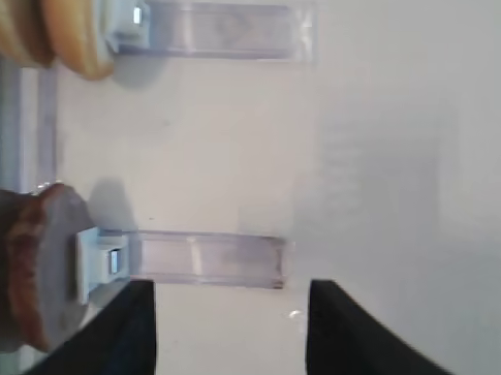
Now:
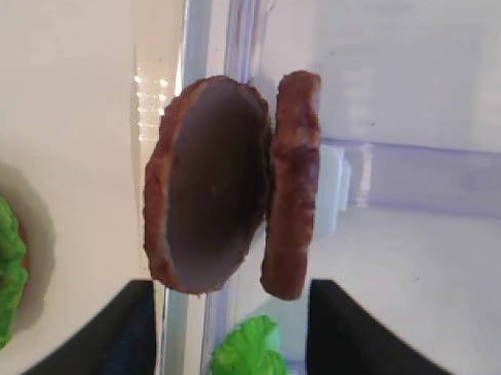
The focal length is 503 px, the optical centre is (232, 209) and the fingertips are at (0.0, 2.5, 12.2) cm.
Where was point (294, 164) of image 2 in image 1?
[18, 247]
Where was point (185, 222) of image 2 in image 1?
out of view
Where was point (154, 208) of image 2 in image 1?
out of view
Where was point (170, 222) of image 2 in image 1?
out of view
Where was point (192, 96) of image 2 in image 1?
out of view
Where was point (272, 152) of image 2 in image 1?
[6, 240]
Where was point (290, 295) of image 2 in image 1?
[42, 348]
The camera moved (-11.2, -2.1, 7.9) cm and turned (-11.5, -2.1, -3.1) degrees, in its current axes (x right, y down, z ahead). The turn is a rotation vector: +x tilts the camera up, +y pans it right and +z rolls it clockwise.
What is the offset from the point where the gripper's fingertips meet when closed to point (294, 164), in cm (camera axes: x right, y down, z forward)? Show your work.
In image 1: (18, 247)
Lens distortion: small
Corrected for the turn = (18, 247) rotated by (11.5, 2.1, 3.1) degrees = (39, 135)
Parallax in x = 39 − 294 = -255 px
Pixels from centre = 39 − 232 = -193 px
Depth = (focal length × move right − pixels from centre × move ahead) ÷ parallax = (503 × (-11.2) − (-193) × 7.9) ÷ (-255) = (-5633.6 − (-1524.7)) ÷ (-255) = -4108.9 ÷ (-255) = 16.1 cm
Right of the camera = (x − centre x) × depth ÷ focal length = (294 − 232) × 16.1 ÷ 503 = 2.0 cm
Down from the camera = (y − centre y) × depth ÷ focal length = (164 − 209) × 16.1 ÷ 503 = -1.4 cm
From the fingertips = (right, down, depth) − fingertips = (2.0, -1.4, 16.1) − (0.0, 2.5, 12.2) = (2.0, -3.9, 3.9) cm
Between the fingers? no
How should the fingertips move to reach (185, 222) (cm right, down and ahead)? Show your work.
In image 1: out of view, so can't triangulate
Depth by eye ≈ 18.9 cm
Right of the camera = (x − centre x) × depth ÷ focal length = (185 − 232) × 18.9 ÷ 503 = -1.8 cm
Down from the camera = (y − centre y) × depth ÷ focal length = (222 − 209) × 18.9 ÷ 503 = 0.5 cm
From the fingertips = (right, down, depth) − fingertips = (-1.8, 0.5, 18.9) − (0.0, 2.5, 12.2) = (-1.8, -2.0, 6.7) cm
Between the fingers? no
